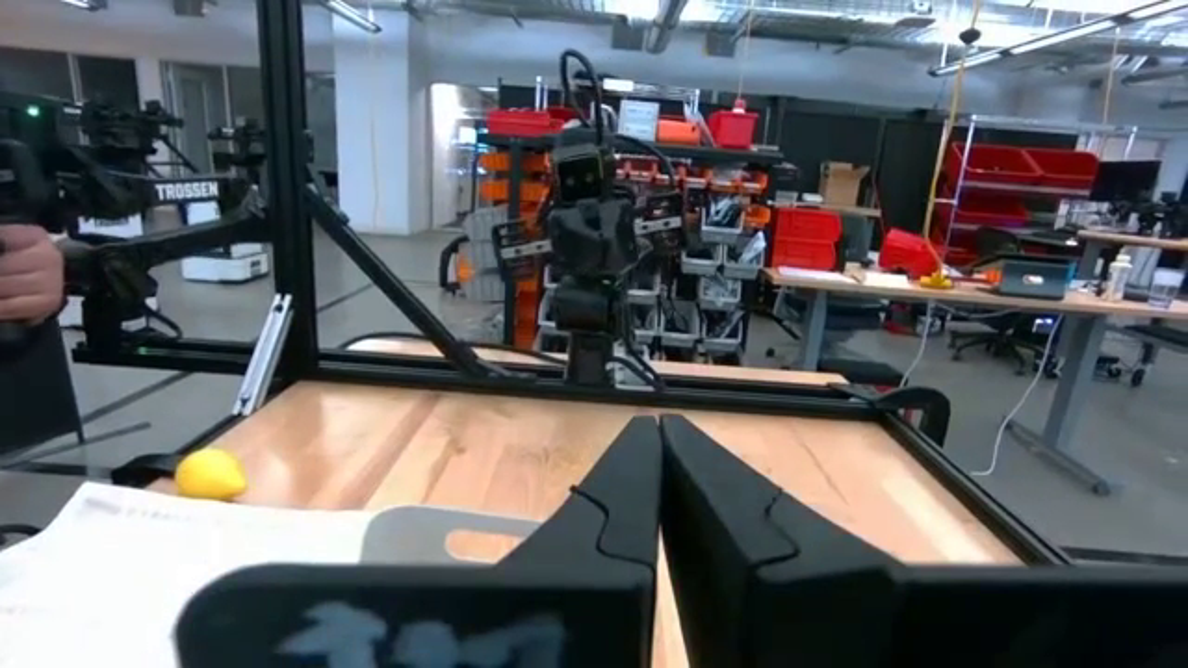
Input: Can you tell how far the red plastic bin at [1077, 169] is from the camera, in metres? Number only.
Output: 3.853
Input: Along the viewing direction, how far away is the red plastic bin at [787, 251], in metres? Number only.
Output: 2.413
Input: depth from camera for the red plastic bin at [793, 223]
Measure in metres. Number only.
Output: 2.398
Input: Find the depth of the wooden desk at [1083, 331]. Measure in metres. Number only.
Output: 2.637
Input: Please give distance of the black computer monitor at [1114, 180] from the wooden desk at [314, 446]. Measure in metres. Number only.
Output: 4.955
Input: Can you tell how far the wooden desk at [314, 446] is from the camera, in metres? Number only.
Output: 0.577
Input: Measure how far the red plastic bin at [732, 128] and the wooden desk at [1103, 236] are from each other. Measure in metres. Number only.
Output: 2.603
